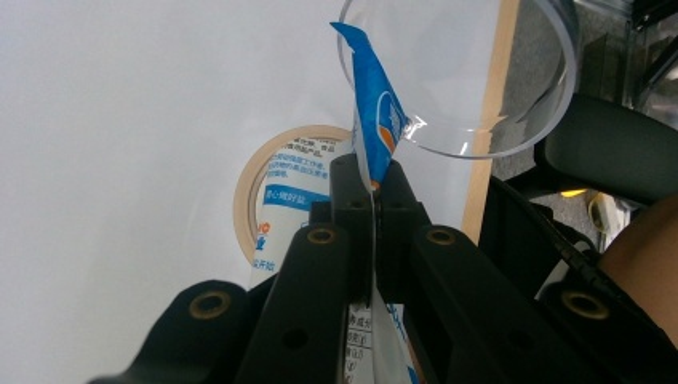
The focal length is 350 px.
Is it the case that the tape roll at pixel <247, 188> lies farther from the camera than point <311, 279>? yes
